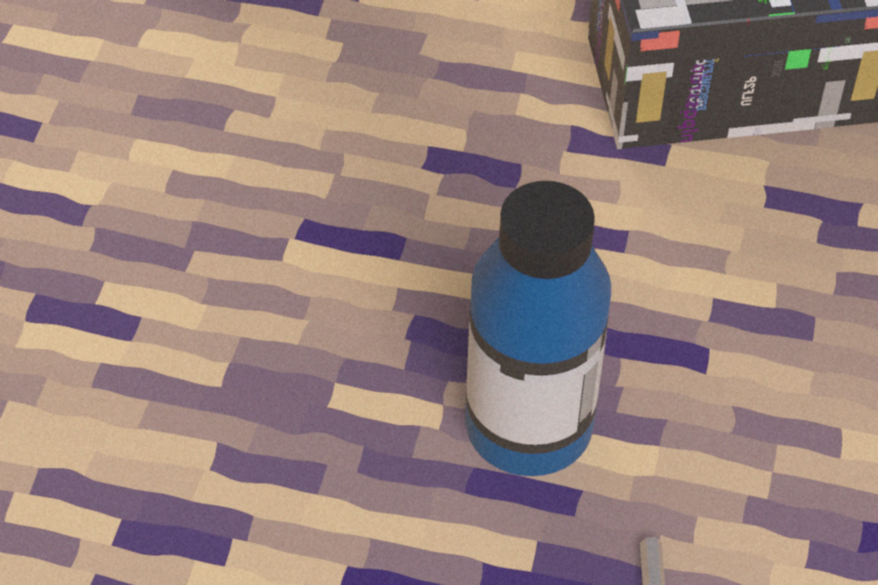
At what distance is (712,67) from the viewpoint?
775 millimetres

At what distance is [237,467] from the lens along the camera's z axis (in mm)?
714

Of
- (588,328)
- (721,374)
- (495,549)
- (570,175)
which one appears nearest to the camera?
(588,328)

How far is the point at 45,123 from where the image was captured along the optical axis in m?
0.812

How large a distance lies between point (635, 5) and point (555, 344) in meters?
0.172

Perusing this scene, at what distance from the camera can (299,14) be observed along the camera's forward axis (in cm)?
85.1

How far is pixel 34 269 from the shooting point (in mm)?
767

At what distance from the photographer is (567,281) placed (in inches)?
25.15

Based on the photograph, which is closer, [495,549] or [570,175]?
[495,549]

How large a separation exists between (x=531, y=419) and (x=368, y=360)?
0.278 ft

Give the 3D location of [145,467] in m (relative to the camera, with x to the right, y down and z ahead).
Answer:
(-0.104, 0.062, 0.714)

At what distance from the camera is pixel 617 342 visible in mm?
749

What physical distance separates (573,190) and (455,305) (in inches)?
5.11

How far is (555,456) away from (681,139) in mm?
167

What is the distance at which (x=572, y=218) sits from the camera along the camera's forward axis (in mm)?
633

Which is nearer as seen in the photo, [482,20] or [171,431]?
[171,431]

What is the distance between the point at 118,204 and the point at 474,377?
181mm

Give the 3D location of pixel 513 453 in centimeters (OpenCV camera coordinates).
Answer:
(2.6, 5.7, 70.3)

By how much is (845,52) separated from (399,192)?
183mm

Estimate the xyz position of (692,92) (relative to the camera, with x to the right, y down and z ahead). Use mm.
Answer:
(100, -78, 785)

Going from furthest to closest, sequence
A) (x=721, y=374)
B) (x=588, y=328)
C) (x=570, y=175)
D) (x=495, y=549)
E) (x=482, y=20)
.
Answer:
(x=482, y=20) → (x=570, y=175) → (x=721, y=374) → (x=495, y=549) → (x=588, y=328)

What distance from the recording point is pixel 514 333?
649 mm

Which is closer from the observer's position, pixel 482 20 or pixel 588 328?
pixel 588 328
